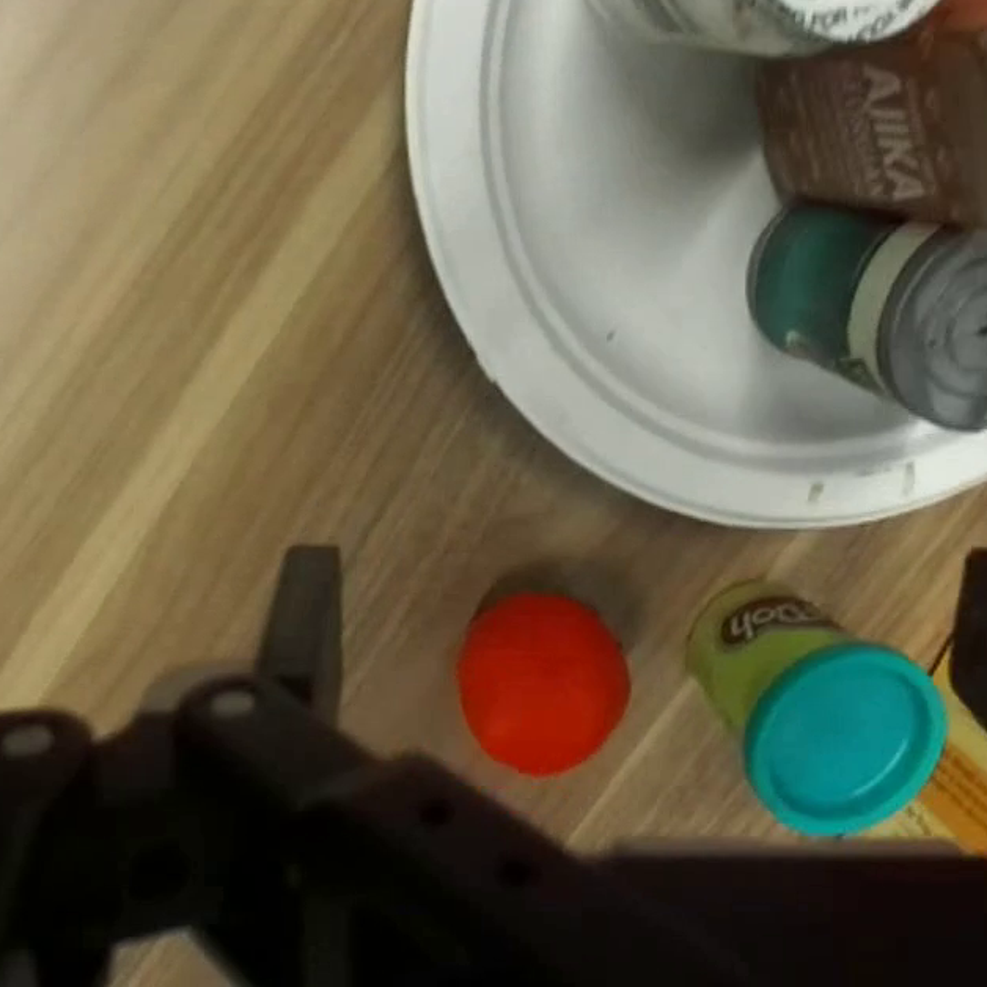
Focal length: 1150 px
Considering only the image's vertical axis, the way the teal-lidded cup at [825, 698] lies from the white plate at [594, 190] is down.
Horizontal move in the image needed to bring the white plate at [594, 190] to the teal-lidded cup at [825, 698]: right.
